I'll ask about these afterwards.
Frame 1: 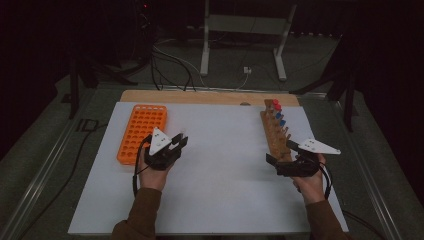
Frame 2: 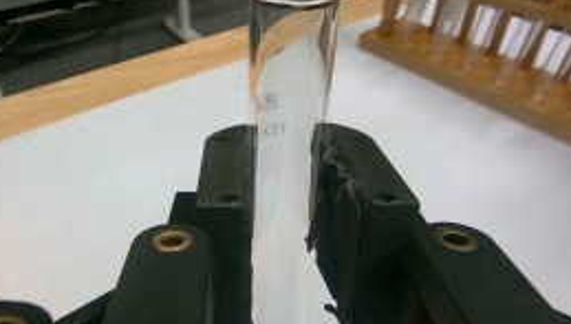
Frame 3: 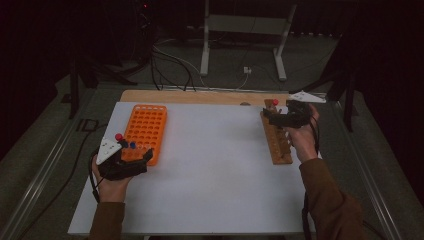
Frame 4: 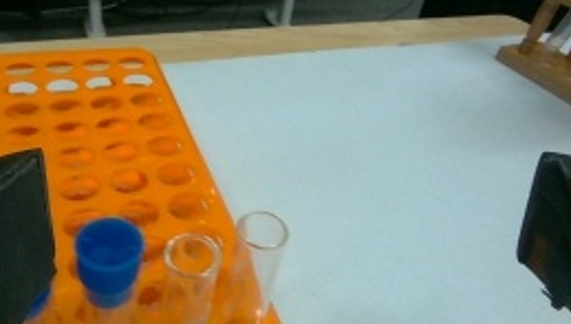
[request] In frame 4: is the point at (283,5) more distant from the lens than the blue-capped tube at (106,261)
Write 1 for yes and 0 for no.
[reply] 1
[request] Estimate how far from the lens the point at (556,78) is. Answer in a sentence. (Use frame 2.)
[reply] From the look of it, the point at (556,78) is 15.6 in from the camera.
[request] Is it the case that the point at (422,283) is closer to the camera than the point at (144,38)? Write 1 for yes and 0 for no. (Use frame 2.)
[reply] 1
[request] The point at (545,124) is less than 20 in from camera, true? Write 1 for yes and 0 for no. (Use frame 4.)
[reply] 1
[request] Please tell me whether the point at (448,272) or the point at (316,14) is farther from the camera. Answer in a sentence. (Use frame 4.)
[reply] Of the point at (448,272) and the point at (316,14), the one farther from the camera is the point at (316,14).
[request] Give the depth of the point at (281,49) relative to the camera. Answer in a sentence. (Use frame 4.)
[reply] The point at (281,49) appears at a camera distance of 20.0 in.
